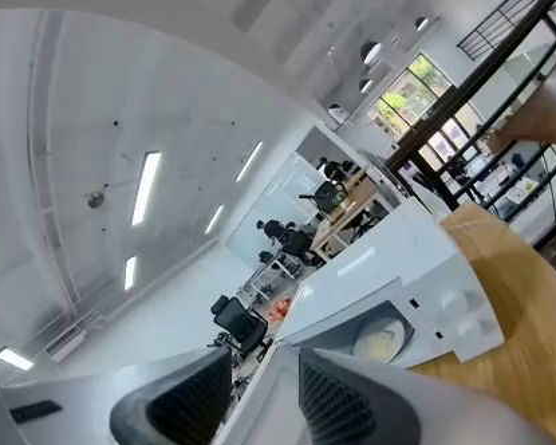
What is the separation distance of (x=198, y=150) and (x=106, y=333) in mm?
4889

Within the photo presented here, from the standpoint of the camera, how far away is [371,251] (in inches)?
17.39

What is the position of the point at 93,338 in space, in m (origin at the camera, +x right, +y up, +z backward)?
(-4.426, -2.623, -3.202)

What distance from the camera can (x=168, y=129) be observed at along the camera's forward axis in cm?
299.2

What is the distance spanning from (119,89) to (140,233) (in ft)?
10.786

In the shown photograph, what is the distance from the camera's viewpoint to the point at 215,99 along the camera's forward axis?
11.189 feet

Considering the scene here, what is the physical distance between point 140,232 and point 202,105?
121.19 inches

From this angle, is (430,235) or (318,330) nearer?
(430,235)

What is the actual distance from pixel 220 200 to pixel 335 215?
14.892ft

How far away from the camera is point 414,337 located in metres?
0.374

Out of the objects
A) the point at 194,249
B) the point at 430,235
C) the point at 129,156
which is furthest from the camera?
the point at 194,249

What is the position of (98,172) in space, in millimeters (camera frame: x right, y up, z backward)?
(-2506, 808, -2267)

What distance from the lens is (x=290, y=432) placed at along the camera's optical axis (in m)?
0.313

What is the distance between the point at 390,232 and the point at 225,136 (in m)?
4.870

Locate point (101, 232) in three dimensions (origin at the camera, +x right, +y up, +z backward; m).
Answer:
(-3.220, -0.078, -2.948)

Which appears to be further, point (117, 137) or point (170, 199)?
point (170, 199)

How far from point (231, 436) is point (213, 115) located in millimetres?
4453

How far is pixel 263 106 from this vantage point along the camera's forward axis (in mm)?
4814

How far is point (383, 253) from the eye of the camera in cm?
38.7

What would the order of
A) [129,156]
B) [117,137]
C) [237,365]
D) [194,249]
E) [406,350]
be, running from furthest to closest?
[194,249] → [237,365] → [129,156] → [117,137] → [406,350]

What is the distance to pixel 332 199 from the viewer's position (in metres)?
2.518

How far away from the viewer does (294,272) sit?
496.3 cm

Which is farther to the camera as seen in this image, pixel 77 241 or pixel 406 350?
pixel 77 241
